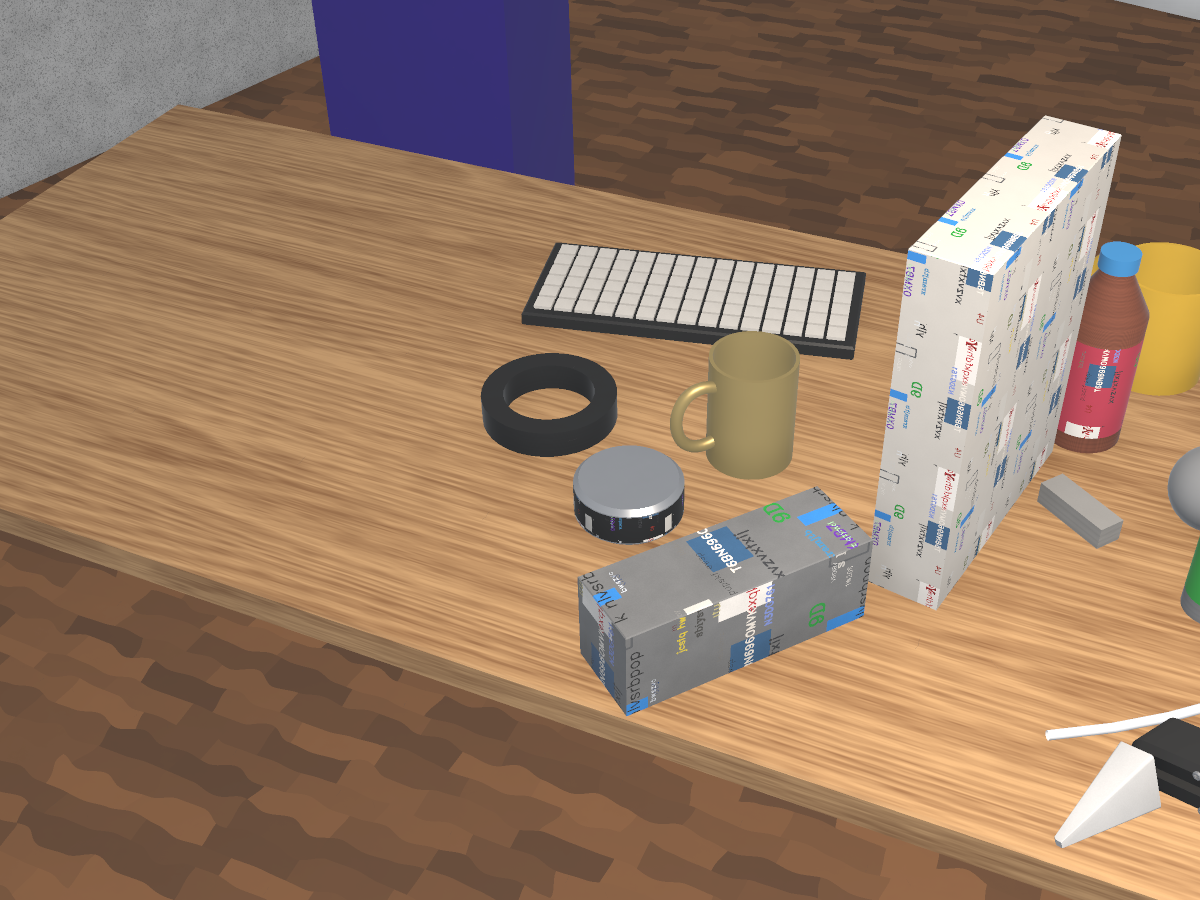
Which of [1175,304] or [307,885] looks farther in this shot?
[307,885]

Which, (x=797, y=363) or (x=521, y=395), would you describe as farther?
(x=521, y=395)

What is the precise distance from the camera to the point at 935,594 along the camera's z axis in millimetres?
1041

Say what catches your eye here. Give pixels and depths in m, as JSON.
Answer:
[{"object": "can", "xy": [628, 495], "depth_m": 1.101}, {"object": "block", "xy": [1080, 511], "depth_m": 1.102}]

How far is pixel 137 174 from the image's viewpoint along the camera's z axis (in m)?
1.59

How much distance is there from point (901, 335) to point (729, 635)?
22.7 centimetres

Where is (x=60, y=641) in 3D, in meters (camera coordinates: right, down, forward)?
(-0.750, 0.266, 2.048)

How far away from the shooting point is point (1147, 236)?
2851mm

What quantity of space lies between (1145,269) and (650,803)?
0.90 meters

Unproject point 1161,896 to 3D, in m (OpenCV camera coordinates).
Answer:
(0.329, 0.261, 0.862)

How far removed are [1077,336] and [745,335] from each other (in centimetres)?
25.2

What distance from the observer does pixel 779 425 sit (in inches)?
44.93

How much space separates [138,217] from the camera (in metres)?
1.52

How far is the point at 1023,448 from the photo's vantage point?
1099mm

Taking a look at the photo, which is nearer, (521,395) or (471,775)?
(521,395)

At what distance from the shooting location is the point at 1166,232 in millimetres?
2861

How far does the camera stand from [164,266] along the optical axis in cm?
144.1

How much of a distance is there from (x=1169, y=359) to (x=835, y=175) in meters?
1.91
